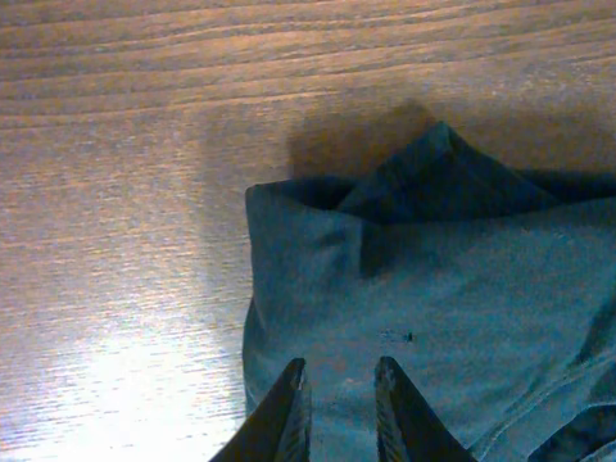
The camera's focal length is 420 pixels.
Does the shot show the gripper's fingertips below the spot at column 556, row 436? No.
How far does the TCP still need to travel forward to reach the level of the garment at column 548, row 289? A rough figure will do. Around 4 cm.
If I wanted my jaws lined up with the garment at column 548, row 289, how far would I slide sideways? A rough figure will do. Right: 6 cm.
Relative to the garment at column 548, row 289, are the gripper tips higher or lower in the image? Lower.
